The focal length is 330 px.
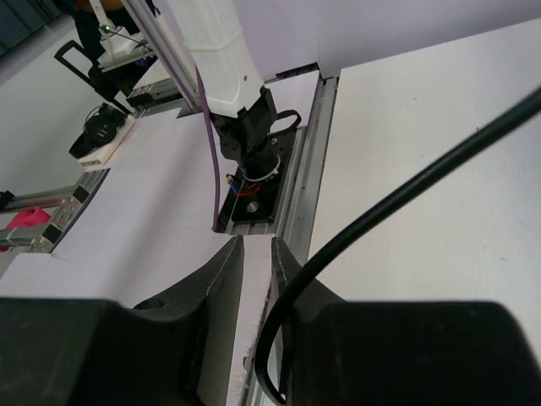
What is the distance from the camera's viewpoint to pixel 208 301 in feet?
0.25

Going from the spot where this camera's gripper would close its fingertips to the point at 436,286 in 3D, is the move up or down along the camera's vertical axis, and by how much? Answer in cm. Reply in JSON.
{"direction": "down", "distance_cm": 6.1}

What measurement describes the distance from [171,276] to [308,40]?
53.5 centimetres

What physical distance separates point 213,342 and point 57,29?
2.96 meters

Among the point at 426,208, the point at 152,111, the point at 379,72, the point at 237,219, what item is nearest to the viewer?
the point at 426,208

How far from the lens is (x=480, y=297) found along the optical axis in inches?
12.00

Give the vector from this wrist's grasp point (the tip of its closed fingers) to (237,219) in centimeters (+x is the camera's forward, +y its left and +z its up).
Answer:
(35.1, 4.4, -0.1)

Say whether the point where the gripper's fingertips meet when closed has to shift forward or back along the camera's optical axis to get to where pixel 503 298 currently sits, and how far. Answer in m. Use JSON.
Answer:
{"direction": "forward", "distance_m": 0.148}

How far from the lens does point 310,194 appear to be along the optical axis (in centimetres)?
49.2

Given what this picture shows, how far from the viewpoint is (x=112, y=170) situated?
80.1 cm

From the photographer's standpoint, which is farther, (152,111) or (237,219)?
(152,111)

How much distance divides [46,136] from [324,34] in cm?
215.5

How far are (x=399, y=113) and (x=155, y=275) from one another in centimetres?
45.1

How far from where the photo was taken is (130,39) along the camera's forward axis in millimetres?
1243

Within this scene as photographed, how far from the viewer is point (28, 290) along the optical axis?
606mm

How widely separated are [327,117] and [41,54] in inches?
94.80

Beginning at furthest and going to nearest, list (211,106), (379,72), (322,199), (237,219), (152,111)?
(152,111)
(379,72)
(237,219)
(322,199)
(211,106)

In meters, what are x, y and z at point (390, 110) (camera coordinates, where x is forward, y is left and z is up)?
(0.531, -0.194, 0.157)

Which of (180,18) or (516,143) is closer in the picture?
(180,18)

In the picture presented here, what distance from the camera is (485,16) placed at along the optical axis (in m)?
0.57

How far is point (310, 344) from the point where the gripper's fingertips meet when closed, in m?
0.10

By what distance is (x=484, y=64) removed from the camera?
0.51m

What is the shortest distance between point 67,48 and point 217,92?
6.125ft

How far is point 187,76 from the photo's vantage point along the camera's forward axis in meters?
0.70

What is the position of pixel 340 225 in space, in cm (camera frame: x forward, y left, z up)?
(42.4, -8.9, -2.2)

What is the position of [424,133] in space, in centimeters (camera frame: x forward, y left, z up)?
(46.9, -22.0, 10.7)

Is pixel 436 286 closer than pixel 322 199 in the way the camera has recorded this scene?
Yes
